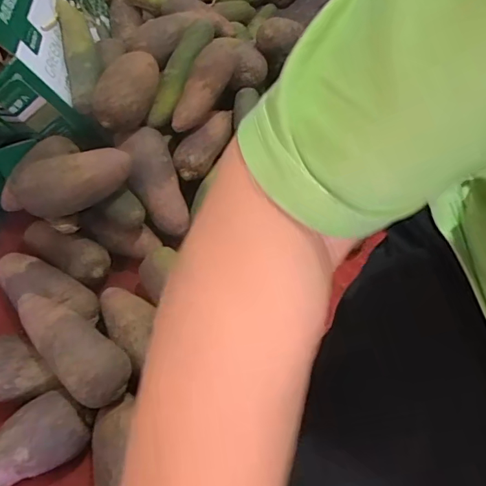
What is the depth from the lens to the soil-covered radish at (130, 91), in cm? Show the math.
Edges: (128, 52), (128, 131)
Real size across the line of sight ≈ 12.7 cm
Size in the image = 131 - 52 = 79 px
Focal length ≈ 470 px
Distance = focal length × real size / size in the image = 470 × 12.7 / 79 = 75.6 cm
